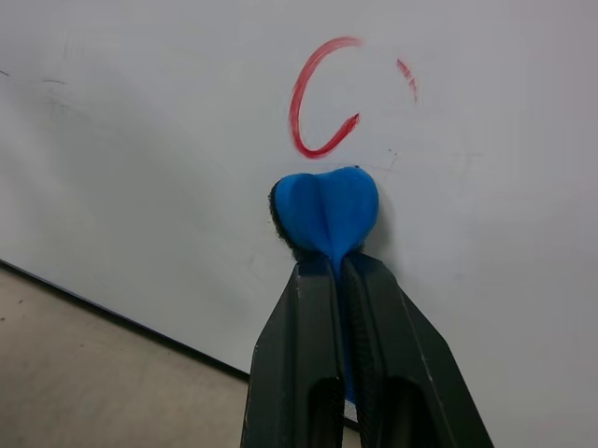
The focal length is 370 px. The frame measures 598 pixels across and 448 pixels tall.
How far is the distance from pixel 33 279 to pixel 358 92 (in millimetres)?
164

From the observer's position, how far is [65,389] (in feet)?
0.447

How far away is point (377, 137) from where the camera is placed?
4.33 inches

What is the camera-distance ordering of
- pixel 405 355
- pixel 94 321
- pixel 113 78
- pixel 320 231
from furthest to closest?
pixel 94 321 → pixel 113 78 → pixel 320 231 → pixel 405 355

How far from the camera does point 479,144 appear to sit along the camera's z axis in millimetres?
103

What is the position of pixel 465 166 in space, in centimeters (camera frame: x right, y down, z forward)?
(5.0, -1.7, 10.6)

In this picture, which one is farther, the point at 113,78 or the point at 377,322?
the point at 113,78

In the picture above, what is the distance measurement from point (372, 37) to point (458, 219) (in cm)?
5.8

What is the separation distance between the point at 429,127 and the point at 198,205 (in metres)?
0.080

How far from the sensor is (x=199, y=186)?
12.8cm

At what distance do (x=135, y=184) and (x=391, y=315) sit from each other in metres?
0.104

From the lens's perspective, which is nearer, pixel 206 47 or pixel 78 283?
pixel 206 47

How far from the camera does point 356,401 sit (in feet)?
0.246

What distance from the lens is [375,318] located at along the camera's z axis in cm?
7.0

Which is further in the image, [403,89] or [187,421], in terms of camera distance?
[187,421]

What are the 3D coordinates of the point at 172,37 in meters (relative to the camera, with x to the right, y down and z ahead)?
(-0.037, -0.057, 0.113)

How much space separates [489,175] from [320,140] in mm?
50

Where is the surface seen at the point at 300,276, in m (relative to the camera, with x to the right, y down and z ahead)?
(0.001, 0.012, 0.082)

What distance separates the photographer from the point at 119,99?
0.407ft

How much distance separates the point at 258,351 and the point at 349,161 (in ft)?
0.224

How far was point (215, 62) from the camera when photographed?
113 mm

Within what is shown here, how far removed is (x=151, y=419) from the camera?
0.136 metres

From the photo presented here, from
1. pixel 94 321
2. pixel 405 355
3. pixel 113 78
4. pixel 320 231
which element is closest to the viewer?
pixel 405 355
